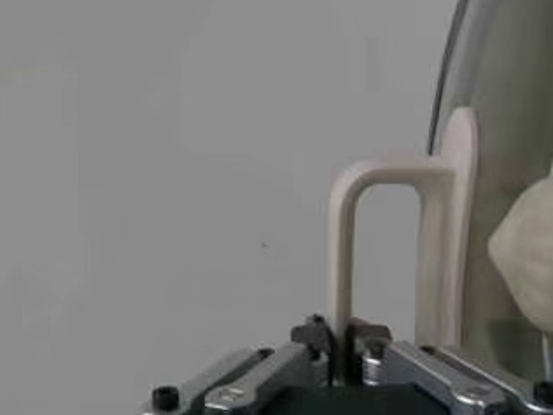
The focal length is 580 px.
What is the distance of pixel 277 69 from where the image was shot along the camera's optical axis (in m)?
0.479

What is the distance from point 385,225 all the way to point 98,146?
0.255 meters

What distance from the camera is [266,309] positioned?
52.0 cm

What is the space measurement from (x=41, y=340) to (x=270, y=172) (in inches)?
10.27

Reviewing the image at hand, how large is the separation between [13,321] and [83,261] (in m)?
0.090

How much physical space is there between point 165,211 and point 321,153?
0.143 metres

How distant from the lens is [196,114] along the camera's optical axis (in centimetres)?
48.8

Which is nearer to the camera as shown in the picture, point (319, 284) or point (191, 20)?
point (191, 20)

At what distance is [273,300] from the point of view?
1.702 ft

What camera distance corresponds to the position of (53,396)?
1.792 feet

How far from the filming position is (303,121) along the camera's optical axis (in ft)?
1.596

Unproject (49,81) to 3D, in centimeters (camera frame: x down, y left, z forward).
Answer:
(-10.5, 18.9, 49.0)

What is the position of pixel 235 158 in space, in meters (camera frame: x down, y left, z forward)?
(-0.042, 0.034, 0.494)

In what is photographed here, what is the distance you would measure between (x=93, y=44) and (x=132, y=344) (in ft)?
0.861

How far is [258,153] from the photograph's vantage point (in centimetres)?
49.2

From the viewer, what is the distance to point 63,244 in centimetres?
51.5

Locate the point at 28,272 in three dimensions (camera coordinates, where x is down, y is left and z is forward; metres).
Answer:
(0.057, 0.219, 0.523)

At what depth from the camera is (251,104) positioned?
0.485m

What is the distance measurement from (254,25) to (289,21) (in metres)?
0.029
